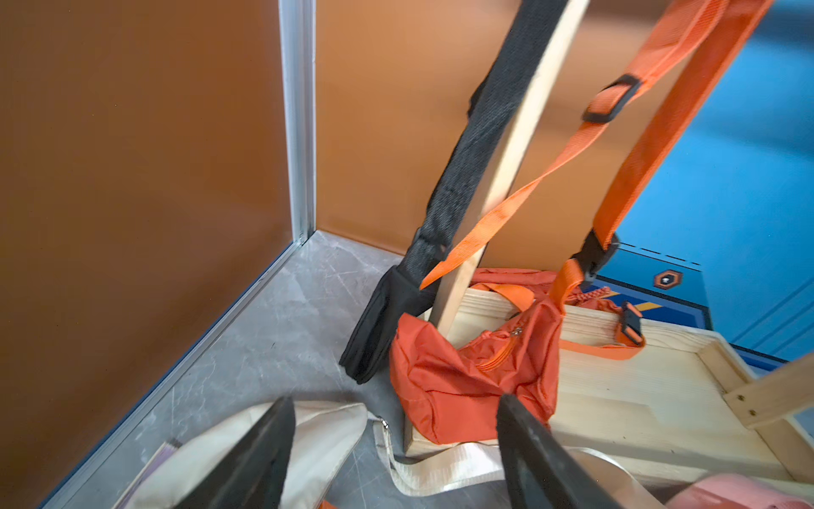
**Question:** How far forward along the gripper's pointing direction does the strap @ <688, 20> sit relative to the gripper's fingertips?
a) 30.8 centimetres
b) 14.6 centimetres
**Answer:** b

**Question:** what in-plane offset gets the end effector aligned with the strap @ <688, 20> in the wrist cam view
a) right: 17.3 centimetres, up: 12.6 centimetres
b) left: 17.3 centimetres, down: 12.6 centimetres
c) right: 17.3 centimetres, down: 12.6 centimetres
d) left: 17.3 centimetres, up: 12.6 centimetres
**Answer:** a

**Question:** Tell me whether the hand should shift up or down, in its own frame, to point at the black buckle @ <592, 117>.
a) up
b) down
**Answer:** a

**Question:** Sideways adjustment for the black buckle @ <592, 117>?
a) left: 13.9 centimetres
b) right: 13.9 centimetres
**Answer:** b

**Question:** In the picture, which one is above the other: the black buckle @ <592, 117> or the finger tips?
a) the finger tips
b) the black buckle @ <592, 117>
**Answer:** b

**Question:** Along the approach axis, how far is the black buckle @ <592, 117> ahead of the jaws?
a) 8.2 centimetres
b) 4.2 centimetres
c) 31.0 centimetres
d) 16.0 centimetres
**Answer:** d

